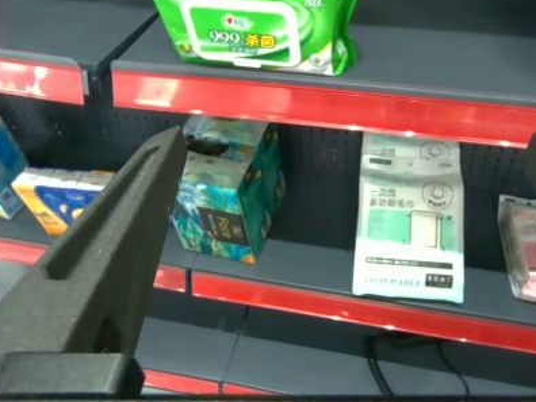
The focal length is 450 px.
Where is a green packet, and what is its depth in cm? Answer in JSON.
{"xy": [255, 10], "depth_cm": 39.2}
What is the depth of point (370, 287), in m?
0.657
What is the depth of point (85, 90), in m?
0.449
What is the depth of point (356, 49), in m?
0.486
